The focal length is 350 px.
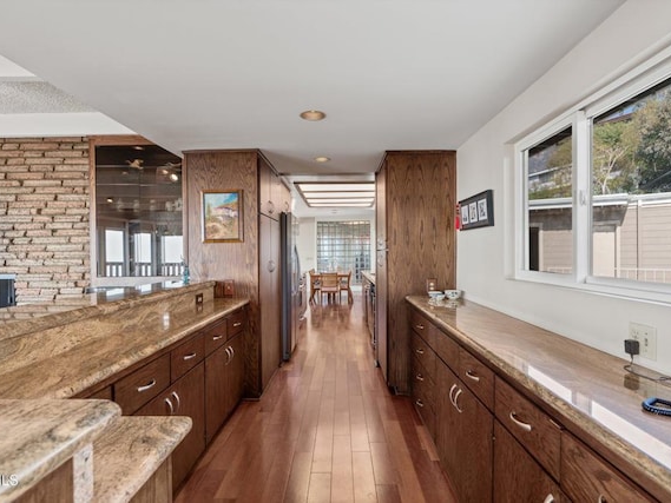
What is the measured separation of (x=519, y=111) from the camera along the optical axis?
2082 mm

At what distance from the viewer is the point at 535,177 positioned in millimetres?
2120

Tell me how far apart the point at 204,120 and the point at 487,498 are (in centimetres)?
273

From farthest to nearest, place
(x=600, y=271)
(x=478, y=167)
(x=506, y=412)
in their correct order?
1. (x=478, y=167)
2. (x=600, y=271)
3. (x=506, y=412)

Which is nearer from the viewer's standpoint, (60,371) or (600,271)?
(60,371)

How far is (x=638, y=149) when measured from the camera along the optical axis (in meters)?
1.37

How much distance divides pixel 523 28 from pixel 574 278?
1160 millimetres

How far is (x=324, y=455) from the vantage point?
2.23 meters

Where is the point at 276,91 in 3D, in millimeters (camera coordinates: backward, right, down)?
(-2042, -343, -939)

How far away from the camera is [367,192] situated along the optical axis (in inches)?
243

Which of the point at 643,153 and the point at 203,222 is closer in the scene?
the point at 643,153

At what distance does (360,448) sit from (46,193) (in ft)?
13.4

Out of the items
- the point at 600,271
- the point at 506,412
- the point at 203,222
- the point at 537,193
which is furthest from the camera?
the point at 203,222

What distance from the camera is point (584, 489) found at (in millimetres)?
852

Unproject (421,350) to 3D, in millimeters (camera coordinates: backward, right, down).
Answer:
(-2593, 650, 745)

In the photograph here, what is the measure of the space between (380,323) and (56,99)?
377cm

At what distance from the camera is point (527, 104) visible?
78.2 inches

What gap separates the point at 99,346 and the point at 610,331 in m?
2.19

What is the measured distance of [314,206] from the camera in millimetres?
8237

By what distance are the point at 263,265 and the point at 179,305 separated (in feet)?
3.14

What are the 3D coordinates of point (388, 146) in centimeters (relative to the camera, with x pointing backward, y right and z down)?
(-307, 47, -93)

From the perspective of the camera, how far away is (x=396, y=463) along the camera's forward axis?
212 cm

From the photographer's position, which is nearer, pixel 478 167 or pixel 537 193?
pixel 537 193
